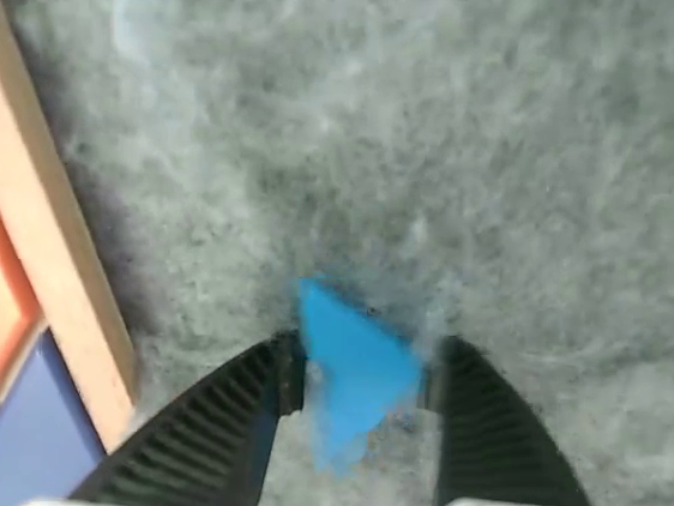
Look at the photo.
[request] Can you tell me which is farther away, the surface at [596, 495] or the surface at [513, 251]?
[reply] The surface at [596, 495]
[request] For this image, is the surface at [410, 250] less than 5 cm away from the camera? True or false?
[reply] False
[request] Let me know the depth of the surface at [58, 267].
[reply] Approximately 10.1 cm
